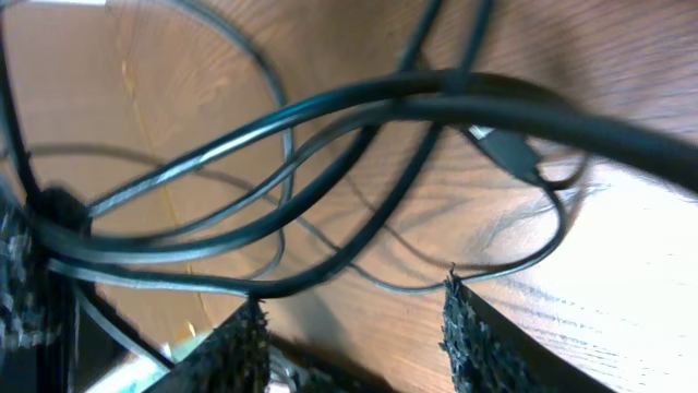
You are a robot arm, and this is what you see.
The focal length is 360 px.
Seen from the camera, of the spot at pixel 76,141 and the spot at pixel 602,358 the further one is the spot at pixel 76,141.
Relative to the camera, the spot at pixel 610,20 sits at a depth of 0.161 m.
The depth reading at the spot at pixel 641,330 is 0.185 m.
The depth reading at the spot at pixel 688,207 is 0.159 m.
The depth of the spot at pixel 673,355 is 0.178 m.
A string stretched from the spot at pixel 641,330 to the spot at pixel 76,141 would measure 0.938 m.
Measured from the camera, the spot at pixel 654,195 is 0.166 m away.
